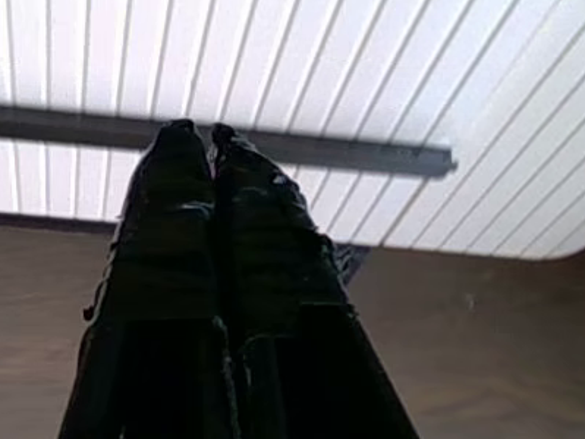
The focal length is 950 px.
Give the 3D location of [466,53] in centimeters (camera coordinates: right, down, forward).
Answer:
(8.9, -8.9, 53.2)

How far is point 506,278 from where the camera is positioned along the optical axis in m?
0.90

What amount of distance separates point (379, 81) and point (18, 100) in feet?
0.70

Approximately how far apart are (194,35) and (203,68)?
0.098 ft

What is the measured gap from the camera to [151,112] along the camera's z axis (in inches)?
22.51

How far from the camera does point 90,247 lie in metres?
0.83

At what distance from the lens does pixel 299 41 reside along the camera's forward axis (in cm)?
51.9

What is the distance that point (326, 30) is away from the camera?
513 millimetres

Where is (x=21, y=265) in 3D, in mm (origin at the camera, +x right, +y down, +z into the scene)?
(-239, 40, 806)

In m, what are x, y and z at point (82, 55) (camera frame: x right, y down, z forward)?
(-0.119, -0.093, 0.522)

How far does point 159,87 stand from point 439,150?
0.590 feet

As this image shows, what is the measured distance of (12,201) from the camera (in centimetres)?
68.5

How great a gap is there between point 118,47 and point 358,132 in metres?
0.16

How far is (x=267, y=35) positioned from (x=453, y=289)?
1.424 ft

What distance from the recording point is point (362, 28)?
0.51 m

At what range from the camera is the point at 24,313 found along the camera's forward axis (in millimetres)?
787

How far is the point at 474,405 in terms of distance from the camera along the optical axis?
2.750 ft
